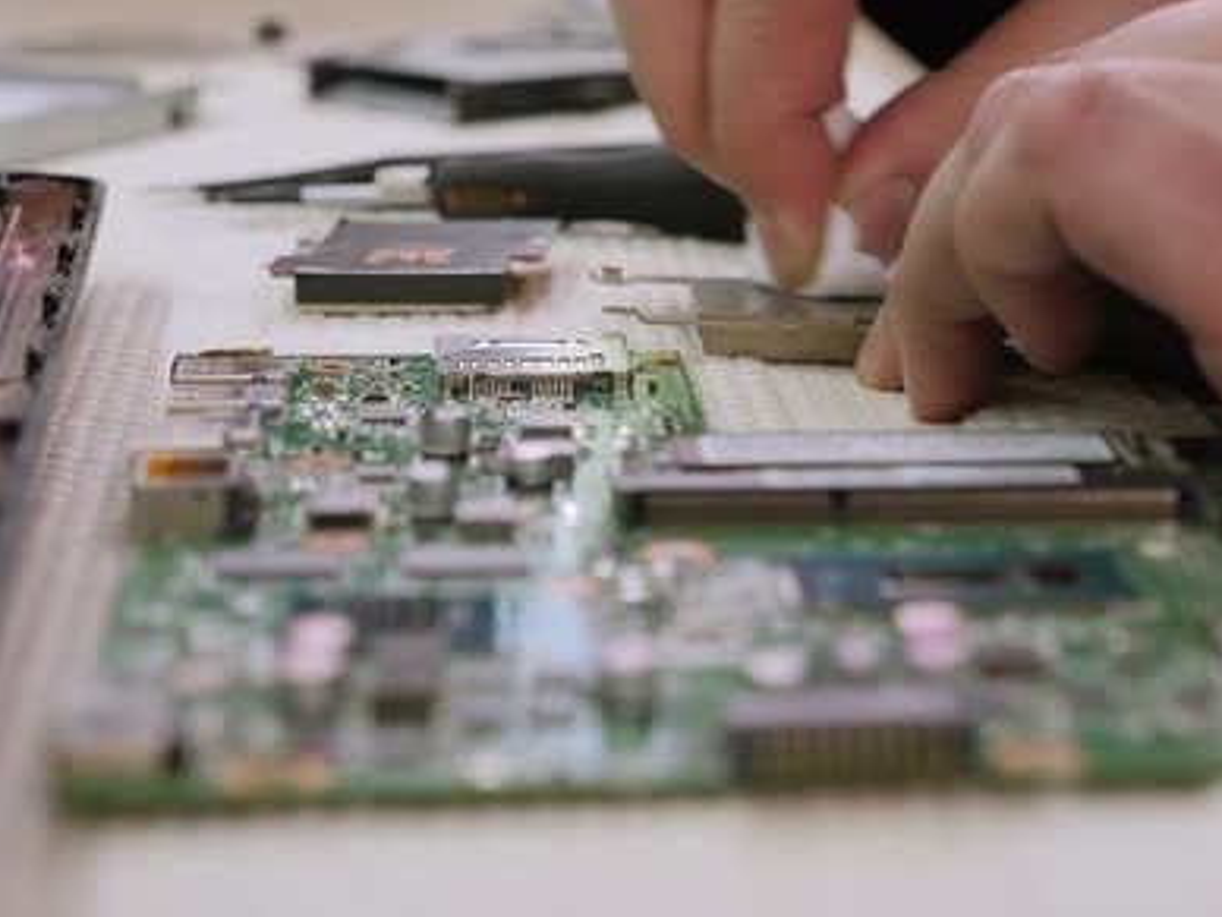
Q1. is the metal tool @ 518,190 more distant from the lens than the electronic chip @ 962,581
(Y/N)
A1. Y

Q2. Please give distance of the electronic chip @ 962,581 from the metal tool @ 518,190. Tell me briefly.
A2. 23.4 centimetres

Q3. For the log: distance between the surface at 577,710 and the surface at 508,628? Tell me briefly.
A3. approx 2.1 centimetres

Q4. How far off is the surface at 622,641 from whoever took this picture? Tell me briefly.
A4. Roughly 37.6 centimetres from the viewpoint.

